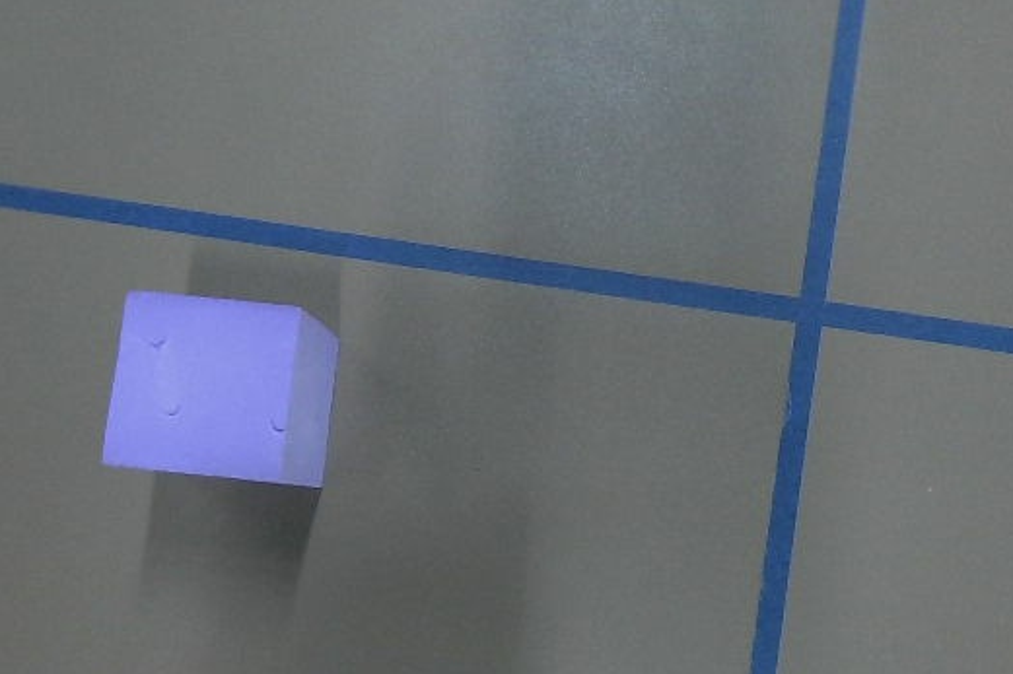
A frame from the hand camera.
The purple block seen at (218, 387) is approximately 8 cm in width.
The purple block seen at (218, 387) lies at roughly 30 cm from the camera.
